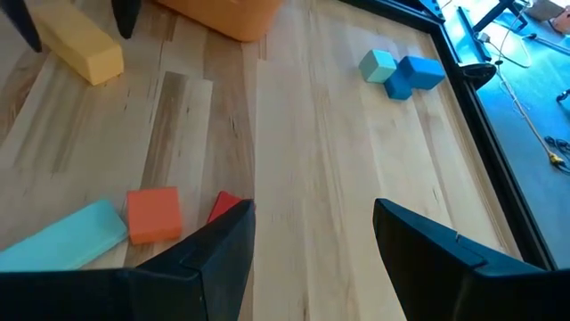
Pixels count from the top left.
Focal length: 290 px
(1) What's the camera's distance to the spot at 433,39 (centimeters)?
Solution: That's 50.9 cm.
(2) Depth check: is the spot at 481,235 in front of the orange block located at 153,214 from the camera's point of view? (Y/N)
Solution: N.
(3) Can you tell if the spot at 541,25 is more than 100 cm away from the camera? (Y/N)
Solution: Y.
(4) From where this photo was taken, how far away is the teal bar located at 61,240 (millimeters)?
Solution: Close to 170 mm.
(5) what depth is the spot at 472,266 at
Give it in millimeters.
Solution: The camera is 59 mm from the spot at 472,266.
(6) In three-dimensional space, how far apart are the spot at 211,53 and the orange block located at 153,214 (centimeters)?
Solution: Approximately 18.8 cm.
